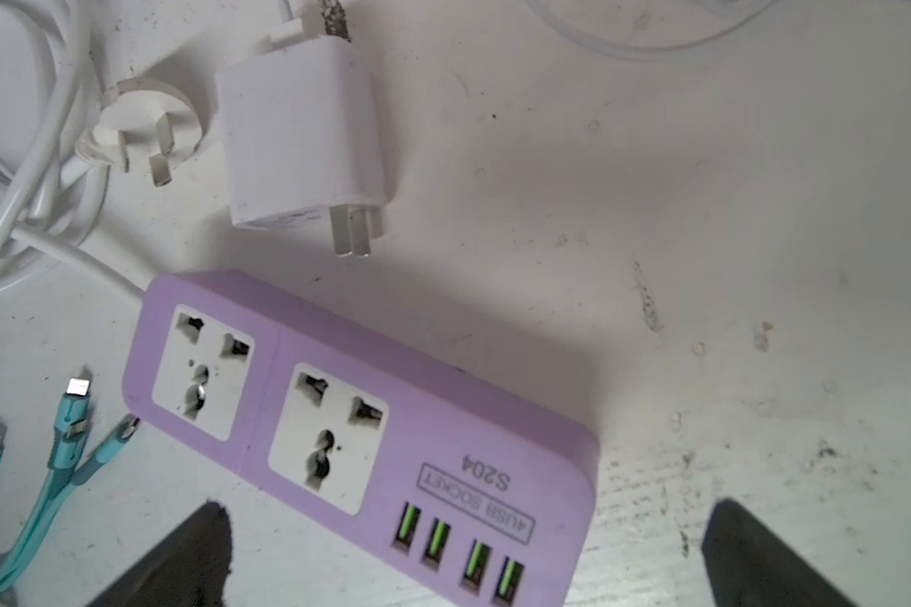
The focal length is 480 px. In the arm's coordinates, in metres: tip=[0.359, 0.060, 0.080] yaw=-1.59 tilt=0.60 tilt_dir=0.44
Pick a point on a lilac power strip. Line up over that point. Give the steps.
Lilac power strip: pixel (432, 467)
Where the gripper would land: (506, 458)
Gap right in the image ≈ -0.021 m
Gap up in the image ≈ -0.004 m
Image right, in the arm's axes = (cos(yaw), sin(yaw)) = (cos(-1.59), sin(-1.59)) = (-0.019, -1.000)
Image up, in the arm's axes = (-sin(yaw), cos(yaw)) = (1.000, -0.019)
Move = gap right × image right + gap up × image up = -0.021 × (-0.019, -1.000) + (-0.004) × (1.000, -0.019) = (-0.004, 0.021) m
Goal = tip + move = (0.359, 0.060) + (-0.004, 0.021) = (0.355, 0.081) m
Distance to move = √((-0.004)² + 0.021²) = 0.021 m
Lined up already (within 0.02 m)? 0.021 ≥ 0.02, so no
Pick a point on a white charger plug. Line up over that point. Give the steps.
White charger plug: pixel (298, 118)
Where the gripper would land: (506, 458)
Gap right in the image ≈ -0.067 m
Gap up in the image ≈ 0.094 m
Image right, in the arm's axes = (cos(yaw), sin(yaw)) = (cos(-1.59), sin(-1.59)) = (-0.019, -1.000)
Image up, in the arm's axes = (-sin(yaw), cos(yaw)) = (1.000, -0.019)
Move = gap right × image right + gap up × image up = -0.067 × (-0.019, -1.000) + 0.094 × (1.000, -0.019) = (0.095, 0.065) m
Goal = tip + move = (0.359, 0.060) + (0.095, 0.065) = (0.454, 0.125) m
Distance to move = √(0.095² + 0.065²) = 0.115 m
Lined up already (within 0.02 m)? 0.115 ≥ 0.02, so no
